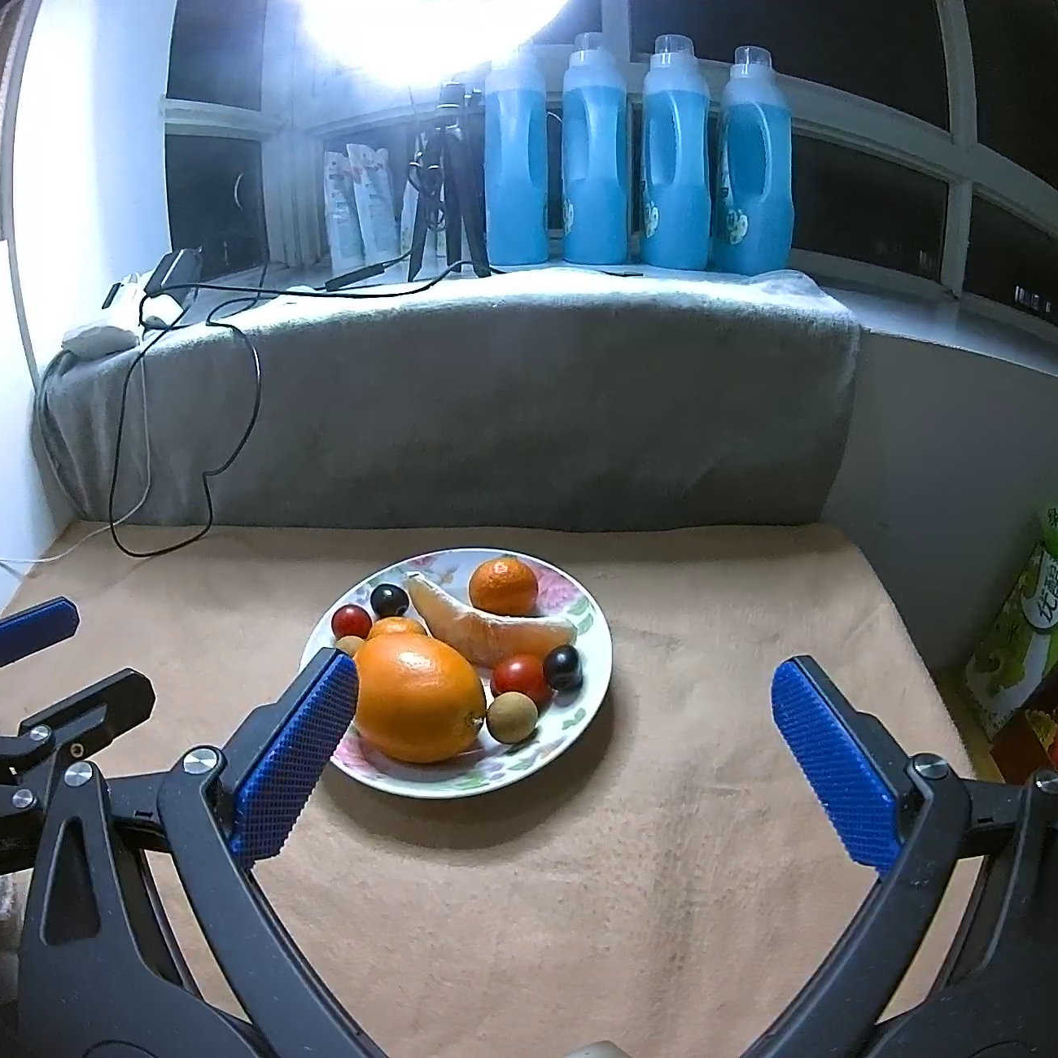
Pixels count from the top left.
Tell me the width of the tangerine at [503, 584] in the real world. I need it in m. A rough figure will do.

0.04

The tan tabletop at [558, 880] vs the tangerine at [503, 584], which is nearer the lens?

tan tabletop

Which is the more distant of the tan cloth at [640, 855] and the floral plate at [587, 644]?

floral plate

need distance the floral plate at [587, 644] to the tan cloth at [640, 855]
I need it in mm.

121

